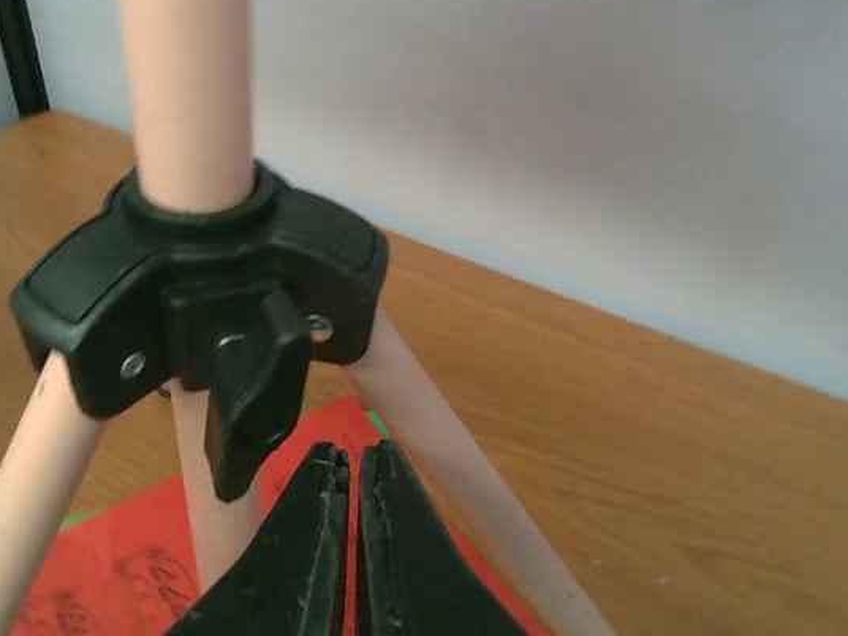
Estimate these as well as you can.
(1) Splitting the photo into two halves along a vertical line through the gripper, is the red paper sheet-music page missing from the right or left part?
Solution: Right.
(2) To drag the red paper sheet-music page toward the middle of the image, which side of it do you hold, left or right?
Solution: Right.
